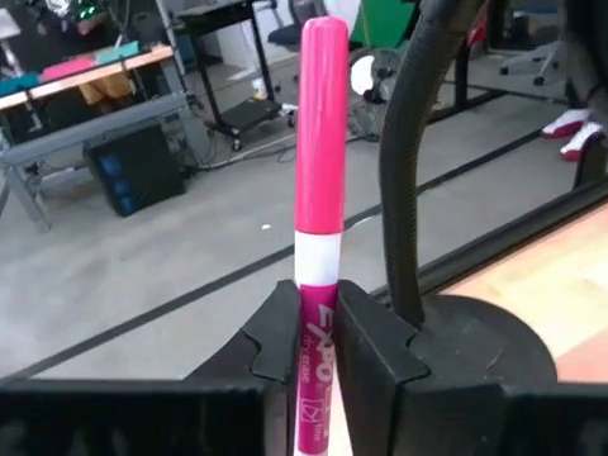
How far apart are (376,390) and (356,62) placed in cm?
268.3

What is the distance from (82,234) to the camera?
7.822 ft

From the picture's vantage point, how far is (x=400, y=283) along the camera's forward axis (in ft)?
0.891

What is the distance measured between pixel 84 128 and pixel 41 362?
145.8 cm

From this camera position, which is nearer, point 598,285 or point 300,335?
point 300,335

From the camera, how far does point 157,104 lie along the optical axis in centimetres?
251.8

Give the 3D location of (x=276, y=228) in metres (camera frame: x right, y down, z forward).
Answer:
(-0.139, 0.003, 2.049)

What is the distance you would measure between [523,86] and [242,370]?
11.201ft

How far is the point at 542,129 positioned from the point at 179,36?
2331 millimetres

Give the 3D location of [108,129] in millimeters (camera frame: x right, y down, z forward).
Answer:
(-1202, -603, 2440)

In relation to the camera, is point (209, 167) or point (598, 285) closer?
point (598, 285)

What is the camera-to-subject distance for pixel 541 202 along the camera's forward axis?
6.045 ft

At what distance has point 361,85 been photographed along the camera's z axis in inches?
98.52

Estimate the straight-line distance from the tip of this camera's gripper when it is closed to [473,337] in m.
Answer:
0.219

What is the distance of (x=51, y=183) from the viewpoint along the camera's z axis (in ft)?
9.458

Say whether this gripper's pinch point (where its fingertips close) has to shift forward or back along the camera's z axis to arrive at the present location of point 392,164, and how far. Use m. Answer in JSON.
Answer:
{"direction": "forward", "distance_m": 0.111}

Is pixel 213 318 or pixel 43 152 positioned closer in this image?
pixel 213 318

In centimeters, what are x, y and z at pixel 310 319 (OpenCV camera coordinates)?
(0.1, 2.2, 9.8)

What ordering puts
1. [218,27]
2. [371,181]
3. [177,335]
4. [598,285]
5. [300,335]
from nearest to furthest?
1. [300,335]
2. [598,285]
3. [177,335]
4. [371,181]
5. [218,27]

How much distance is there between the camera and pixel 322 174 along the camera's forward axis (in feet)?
0.292

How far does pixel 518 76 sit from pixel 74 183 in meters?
3.480

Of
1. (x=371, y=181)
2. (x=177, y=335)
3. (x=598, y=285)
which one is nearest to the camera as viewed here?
(x=598, y=285)

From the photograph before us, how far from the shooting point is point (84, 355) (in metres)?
1.530

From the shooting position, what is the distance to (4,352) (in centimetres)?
162.0

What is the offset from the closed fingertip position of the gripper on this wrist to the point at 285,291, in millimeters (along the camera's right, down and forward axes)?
(-7, -5, -12)

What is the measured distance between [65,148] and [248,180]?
1150 mm

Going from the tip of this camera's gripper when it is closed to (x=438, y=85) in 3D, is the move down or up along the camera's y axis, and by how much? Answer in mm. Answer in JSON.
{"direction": "up", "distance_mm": 84}
